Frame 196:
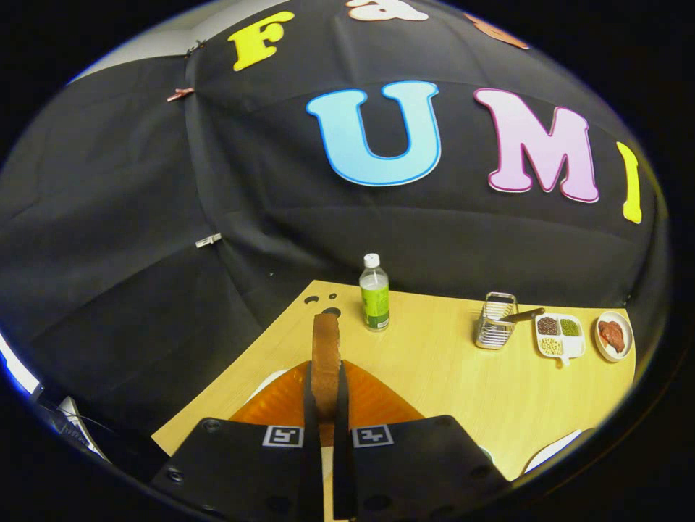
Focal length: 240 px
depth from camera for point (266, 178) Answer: 70.2 centimeters or so.
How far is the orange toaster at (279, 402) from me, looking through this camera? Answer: 8.6 centimeters or so.
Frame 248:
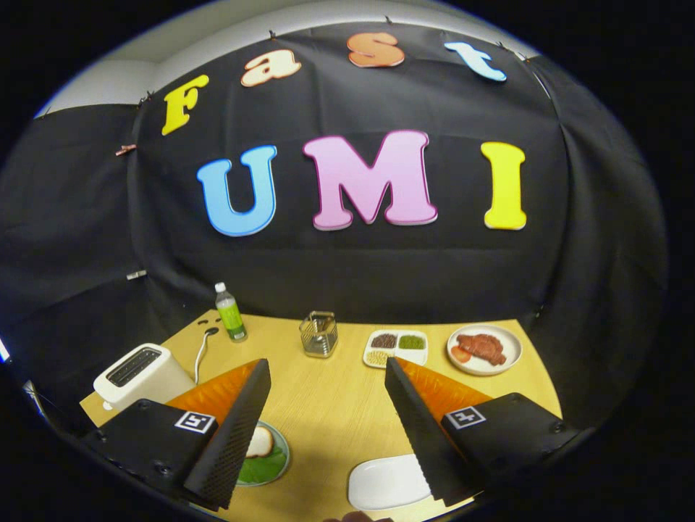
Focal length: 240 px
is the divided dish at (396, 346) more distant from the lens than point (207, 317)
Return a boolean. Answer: False
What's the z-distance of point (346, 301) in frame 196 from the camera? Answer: About 68.5 centimeters.
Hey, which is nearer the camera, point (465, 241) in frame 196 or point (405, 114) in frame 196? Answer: Point (405, 114) in frame 196, I think.
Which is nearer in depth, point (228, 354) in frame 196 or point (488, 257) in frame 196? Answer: It's point (488, 257) in frame 196.
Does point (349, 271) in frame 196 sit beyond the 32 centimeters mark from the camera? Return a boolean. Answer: True
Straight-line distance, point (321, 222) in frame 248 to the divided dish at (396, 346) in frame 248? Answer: Just about 44.8 centimeters.
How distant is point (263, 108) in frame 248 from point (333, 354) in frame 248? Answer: It comes to 90.7 centimeters.
